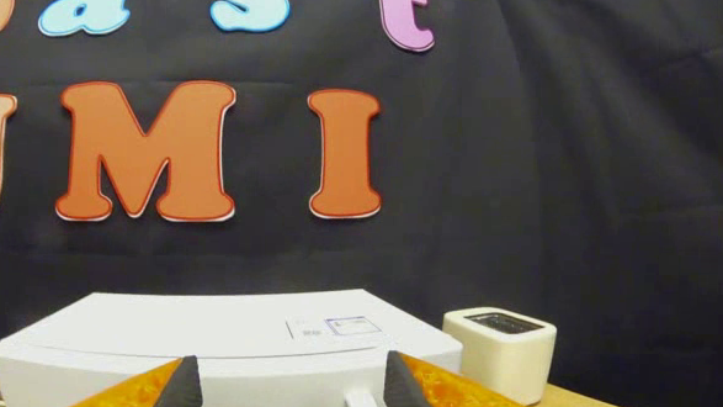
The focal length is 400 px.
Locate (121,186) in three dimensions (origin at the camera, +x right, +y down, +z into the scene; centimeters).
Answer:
(-46.3, -3.5, 66.2)

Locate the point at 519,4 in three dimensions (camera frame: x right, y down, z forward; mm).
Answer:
(504, -651, 974)

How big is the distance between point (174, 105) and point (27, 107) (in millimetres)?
334

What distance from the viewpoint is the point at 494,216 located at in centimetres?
94.5

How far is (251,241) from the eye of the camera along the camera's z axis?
2.484 ft

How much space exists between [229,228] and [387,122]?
424 mm

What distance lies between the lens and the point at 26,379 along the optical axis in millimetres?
205

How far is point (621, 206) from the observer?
74.6cm

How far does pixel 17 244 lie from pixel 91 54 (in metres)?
0.493

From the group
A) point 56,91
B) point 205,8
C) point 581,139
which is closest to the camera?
point 56,91

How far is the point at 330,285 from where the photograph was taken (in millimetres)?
805

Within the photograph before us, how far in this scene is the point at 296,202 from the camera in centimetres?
78.5

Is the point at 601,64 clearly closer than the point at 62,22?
No

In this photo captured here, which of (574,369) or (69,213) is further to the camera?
(574,369)

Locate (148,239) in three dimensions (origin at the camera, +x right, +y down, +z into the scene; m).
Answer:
(-0.412, 0.085, 0.685)

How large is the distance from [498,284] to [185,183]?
777 millimetres

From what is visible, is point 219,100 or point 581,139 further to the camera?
point 581,139

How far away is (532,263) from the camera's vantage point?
3.176ft

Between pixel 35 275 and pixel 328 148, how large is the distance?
703 mm

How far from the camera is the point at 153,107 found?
2.242 ft

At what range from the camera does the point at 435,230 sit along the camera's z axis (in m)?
0.891

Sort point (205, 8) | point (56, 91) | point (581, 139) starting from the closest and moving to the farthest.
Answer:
point (56, 91), point (205, 8), point (581, 139)

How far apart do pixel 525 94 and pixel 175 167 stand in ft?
2.961
